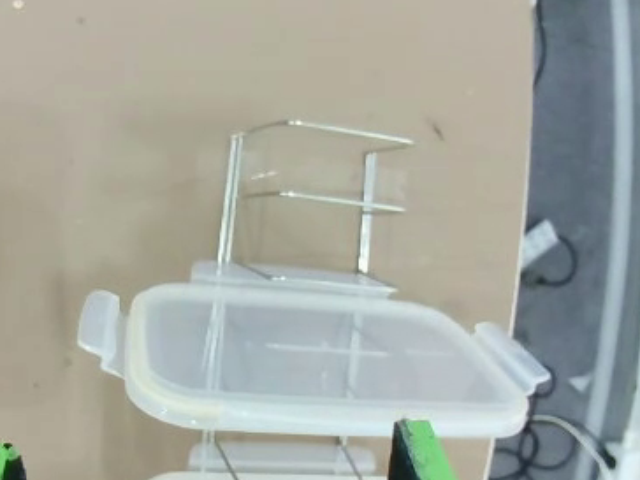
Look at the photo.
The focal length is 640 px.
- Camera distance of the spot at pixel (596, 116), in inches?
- 60.0in
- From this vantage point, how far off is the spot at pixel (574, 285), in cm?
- 152.8cm
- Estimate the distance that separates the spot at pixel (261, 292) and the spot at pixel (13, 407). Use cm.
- 17.3cm
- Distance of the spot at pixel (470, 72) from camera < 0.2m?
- No
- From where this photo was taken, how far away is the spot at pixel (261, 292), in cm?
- 35.8cm
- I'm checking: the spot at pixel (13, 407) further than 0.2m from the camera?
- Yes
